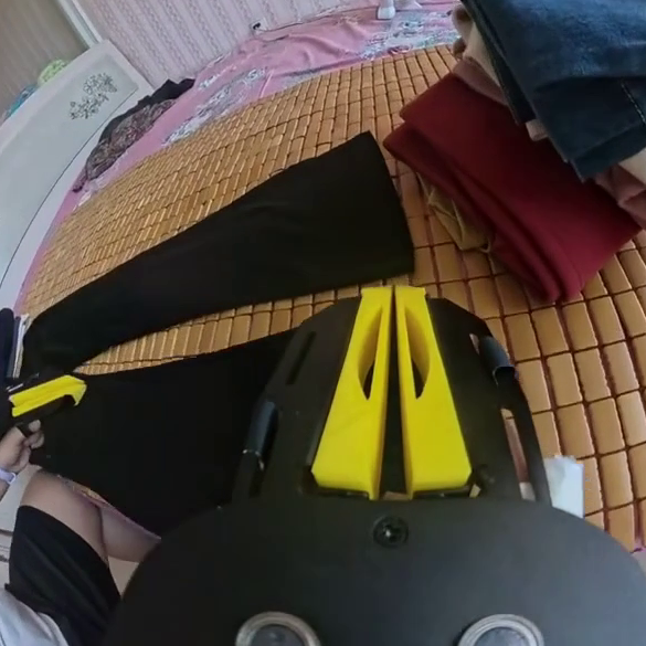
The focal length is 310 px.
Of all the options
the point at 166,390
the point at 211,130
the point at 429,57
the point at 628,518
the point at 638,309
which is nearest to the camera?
the point at 628,518

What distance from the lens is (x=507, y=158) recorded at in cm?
20.6

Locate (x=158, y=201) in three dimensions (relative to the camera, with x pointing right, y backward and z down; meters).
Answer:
(-0.422, -0.694, -0.283)

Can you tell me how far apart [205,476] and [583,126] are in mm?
455

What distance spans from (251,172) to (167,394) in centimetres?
40.7

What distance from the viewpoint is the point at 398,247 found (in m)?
0.325

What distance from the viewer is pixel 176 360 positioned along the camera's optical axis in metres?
0.413

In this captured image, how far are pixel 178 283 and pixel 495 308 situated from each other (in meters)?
0.451

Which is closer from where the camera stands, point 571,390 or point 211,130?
point 571,390

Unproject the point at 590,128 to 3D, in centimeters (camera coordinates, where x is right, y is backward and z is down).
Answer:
(15.7, -11.5, -11.8)

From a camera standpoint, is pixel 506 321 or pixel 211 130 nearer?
pixel 506 321

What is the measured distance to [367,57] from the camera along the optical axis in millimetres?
621

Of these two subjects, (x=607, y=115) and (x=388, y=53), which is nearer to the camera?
(x=607, y=115)

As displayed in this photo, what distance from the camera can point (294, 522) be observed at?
0.052m

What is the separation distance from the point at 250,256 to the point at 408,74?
51.0 cm

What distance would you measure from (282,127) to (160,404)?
56.6cm

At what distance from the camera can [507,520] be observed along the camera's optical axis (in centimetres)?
4.3

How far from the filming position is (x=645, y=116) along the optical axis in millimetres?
87

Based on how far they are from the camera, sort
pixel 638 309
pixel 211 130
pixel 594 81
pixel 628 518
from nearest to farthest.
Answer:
pixel 594 81, pixel 628 518, pixel 638 309, pixel 211 130

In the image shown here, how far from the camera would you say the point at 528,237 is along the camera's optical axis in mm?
201

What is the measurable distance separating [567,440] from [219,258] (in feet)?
1.567

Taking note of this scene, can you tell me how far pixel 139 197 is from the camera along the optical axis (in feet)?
2.537

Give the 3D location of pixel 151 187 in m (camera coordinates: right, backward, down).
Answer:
(-0.495, -0.763, -0.355)
